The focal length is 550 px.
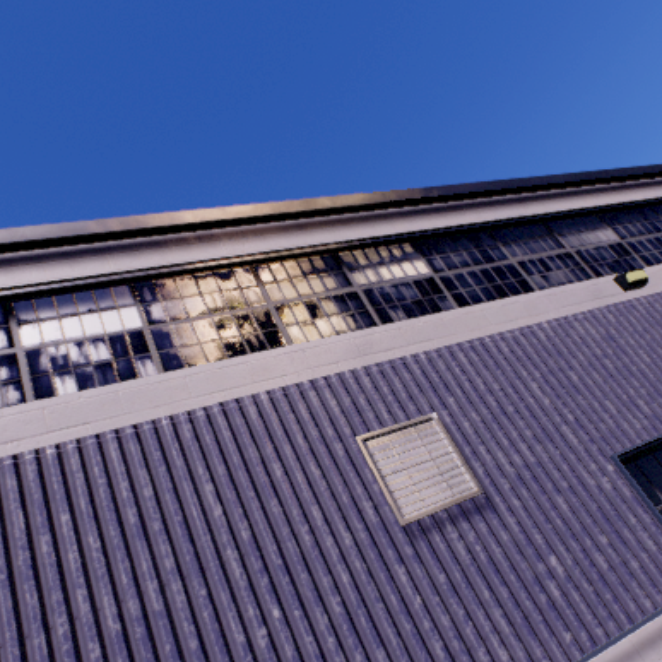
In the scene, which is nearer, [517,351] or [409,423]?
[409,423]

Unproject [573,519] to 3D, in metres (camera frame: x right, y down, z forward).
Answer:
(2.50, 1.95, 5.38)

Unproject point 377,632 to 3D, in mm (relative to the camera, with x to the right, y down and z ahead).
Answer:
(384, 2506, 4285)

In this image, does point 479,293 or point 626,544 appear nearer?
point 626,544

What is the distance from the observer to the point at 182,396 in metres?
5.42

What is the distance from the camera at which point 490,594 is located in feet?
15.4

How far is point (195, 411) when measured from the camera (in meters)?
5.34

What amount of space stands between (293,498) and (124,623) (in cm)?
169

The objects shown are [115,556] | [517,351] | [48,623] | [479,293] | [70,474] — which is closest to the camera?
[48,623]

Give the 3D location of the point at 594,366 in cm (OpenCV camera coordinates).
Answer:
(339, 49, 694)

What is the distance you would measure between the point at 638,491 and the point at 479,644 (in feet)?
8.70

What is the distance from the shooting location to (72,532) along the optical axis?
4.35m

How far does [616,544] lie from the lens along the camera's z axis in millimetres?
5283

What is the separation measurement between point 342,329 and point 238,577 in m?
3.21

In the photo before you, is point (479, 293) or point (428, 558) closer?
point (428, 558)

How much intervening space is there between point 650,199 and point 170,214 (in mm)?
8581

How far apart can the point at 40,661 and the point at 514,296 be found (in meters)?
6.58

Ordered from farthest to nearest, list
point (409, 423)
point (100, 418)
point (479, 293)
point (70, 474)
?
point (479, 293) > point (409, 423) > point (100, 418) > point (70, 474)

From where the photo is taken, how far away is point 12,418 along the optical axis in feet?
16.1

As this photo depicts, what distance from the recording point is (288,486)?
5.00 m

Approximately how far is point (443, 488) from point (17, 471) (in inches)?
152

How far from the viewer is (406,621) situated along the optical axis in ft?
14.4

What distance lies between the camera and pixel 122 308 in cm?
618
